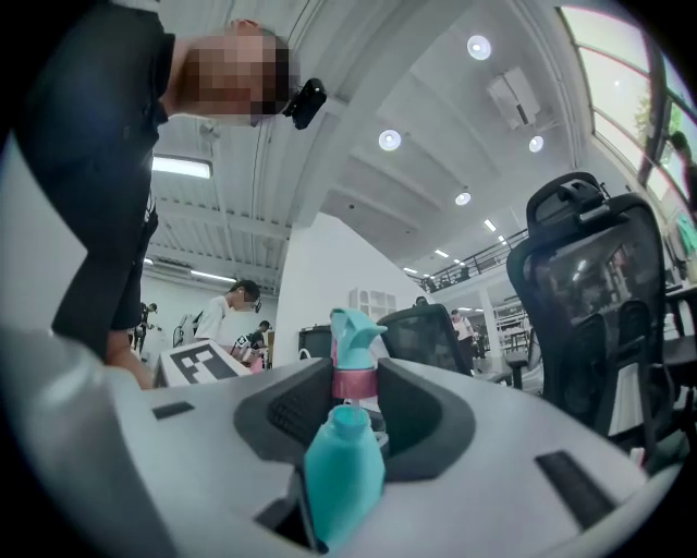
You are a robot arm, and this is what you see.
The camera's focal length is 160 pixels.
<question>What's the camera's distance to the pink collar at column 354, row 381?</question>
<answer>I'd estimate 0.10 m.</answer>
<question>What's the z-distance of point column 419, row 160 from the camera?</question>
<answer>Maybe 3.61 m.</answer>
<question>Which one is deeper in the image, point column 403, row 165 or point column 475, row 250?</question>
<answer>Probably point column 475, row 250.</answer>
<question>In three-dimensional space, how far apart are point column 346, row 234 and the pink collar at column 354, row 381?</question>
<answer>About 3.74 m, straight-line.</answer>
